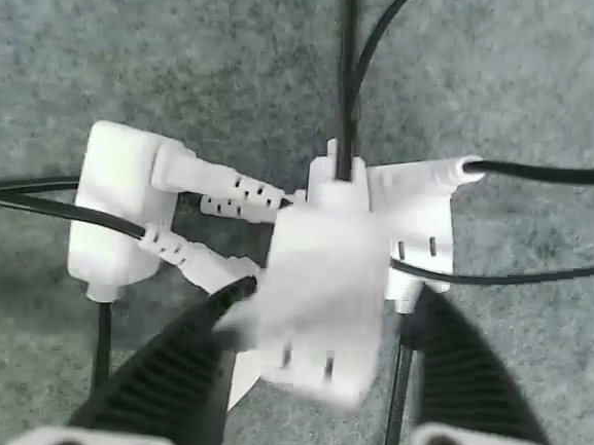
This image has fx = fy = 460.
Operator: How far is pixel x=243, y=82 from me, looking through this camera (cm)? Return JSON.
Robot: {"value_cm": 17.6}
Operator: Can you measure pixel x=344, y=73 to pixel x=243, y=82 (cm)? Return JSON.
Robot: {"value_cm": 3.9}
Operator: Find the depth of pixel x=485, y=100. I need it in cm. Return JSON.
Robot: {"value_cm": 19.1}
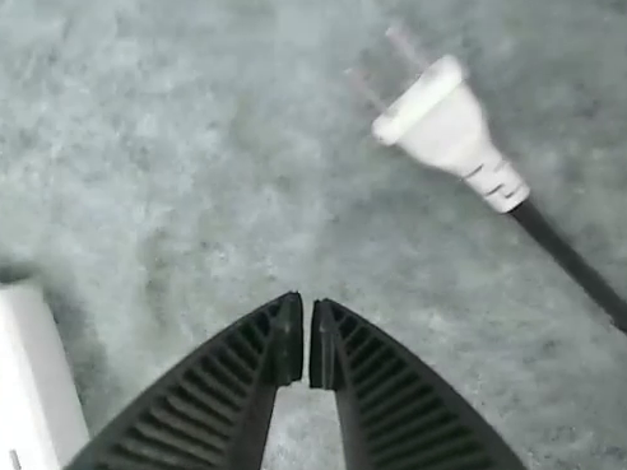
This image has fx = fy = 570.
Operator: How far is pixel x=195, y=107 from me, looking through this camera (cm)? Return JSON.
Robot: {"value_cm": 14.4}
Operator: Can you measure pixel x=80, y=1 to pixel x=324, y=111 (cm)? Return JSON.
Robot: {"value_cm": 6.3}
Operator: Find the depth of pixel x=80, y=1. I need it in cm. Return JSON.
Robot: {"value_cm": 14.1}
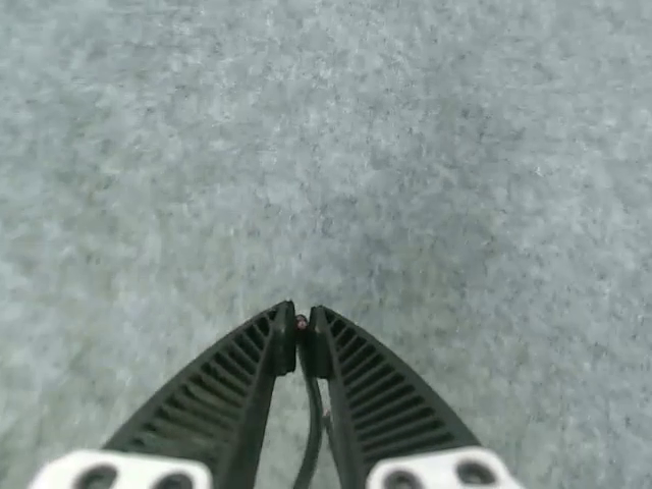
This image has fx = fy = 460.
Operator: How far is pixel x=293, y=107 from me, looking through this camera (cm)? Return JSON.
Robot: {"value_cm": 21.8}
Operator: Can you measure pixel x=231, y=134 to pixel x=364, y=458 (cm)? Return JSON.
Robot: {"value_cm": 16.5}
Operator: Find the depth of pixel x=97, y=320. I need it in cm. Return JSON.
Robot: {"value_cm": 18.7}
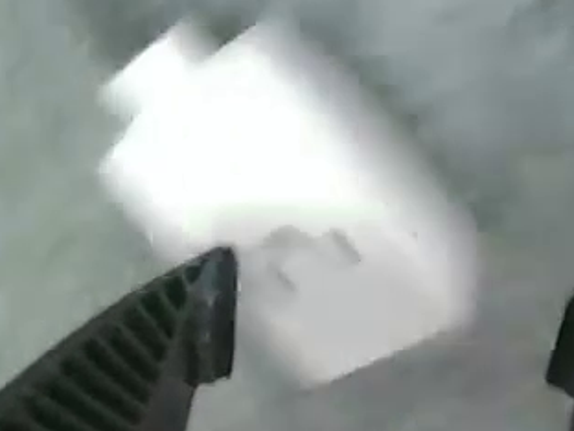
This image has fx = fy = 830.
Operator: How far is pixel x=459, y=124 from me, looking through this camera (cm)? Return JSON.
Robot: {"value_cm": 12.6}
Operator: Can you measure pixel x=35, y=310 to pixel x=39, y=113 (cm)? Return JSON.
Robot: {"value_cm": 3.0}
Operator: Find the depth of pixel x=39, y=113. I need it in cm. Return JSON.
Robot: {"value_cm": 11.6}
